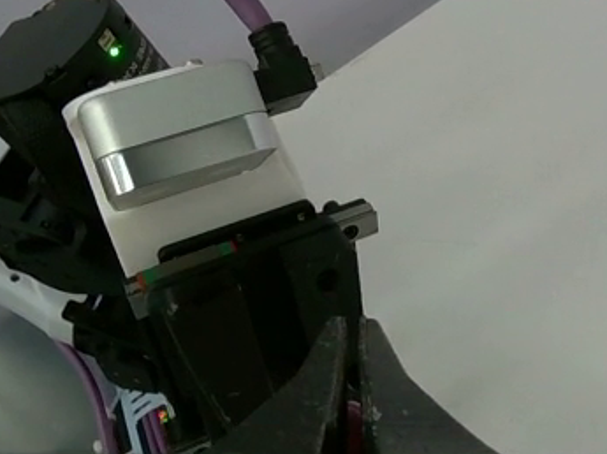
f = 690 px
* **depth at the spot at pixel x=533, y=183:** 520 millimeters.
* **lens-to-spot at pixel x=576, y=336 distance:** 434 millimeters.
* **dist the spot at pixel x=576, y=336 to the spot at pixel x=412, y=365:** 113 millimeters.
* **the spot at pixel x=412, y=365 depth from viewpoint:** 478 millimeters.
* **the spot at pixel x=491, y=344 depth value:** 459 millimeters.
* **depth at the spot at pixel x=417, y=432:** 86 millimeters.
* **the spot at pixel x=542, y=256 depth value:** 480 millimeters.
